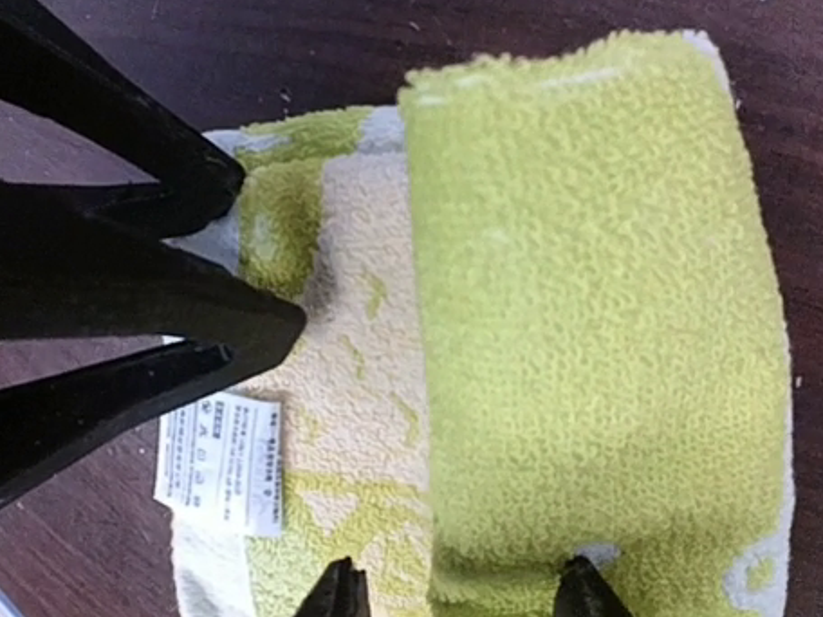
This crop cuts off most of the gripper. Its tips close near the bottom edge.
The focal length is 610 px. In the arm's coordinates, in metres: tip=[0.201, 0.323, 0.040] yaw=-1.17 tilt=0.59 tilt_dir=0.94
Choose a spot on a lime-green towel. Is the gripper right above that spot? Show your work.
Lime-green towel: pixel (607, 352)
Going straight down, the gripper lands at: (459, 587)
Gap right in the image: about 0.024 m
Gap up in the image: about 0.041 m
Image right, in the arm's axes = (cos(yaw), sin(yaw)) = (cos(-1.17), sin(-1.17)) = (0.390, -0.921)
Image up, in the arm's axes = (-sin(yaw), cos(yaw)) = (0.921, 0.390)
Move = gap right * image right + gap up * image up = 0.024 * (0.390, -0.921) + 0.041 * (0.921, 0.390) = (0.047, -0.006) m
Target = tip + move = (0.201, 0.323) + (0.047, -0.006) = (0.248, 0.317) m
Distance to move = sqrt(0.047^2 + (-0.006)^2) = 0.047 m
Lined up (within 0.02 m)? 0.047 >= 0.02, so no
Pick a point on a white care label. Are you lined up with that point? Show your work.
White care label: pixel (217, 460)
Going straight down, the gripper lands at: (459, 587)
Gap right in the image: about -0.058 m
Gap up in the image: about 0.014 m
Image right, in the arm's axes = (cos(yaw), sin(yaw)) = (cos(-1.17), sin(-1.17)) = (0.390, -0.921)
Image up, in the arm's axes = (-sin(yaw), cos(yaw)) = (0.921, 0.390)
Move = gap right * image right + gap up * image up = -0.058 * (0.390, -0.921) + 0.014 * (0.921, 0.390) = (-0.010, 0.059) m
Target = tip + move = (0.201, 0.323) + (-0.010, 0.059) = (0.191, 0.382) m
Distance to move = sqrt((-0.010)^2 + 0.059^2) = 0.060 m
Lined up (within 0.02 m)? 0.060 >= 0.02, so no
